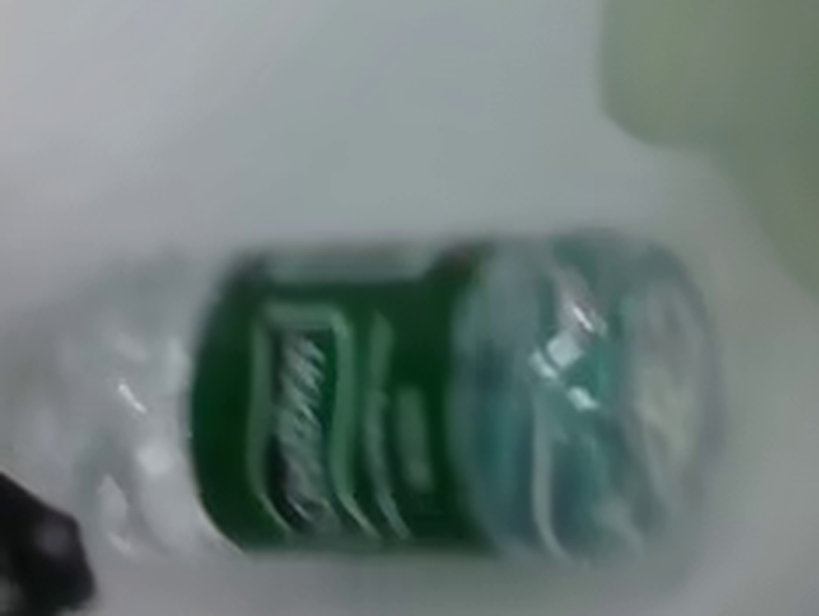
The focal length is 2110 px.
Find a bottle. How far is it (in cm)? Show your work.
Location: (481, 397)
Opposite edges: (306, 250), (326, 550)
Apparent size = sqrt((326 - 306)^2 + (550 - 250)^2) = 301 px
Real size ≈ 5.5 cm
Depth = focal length * real size / apparent size = 2110 * 5.5 / 301 = 38.6 cm
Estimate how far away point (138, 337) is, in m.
0.395
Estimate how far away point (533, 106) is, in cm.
47.4
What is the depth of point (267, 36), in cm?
51.7
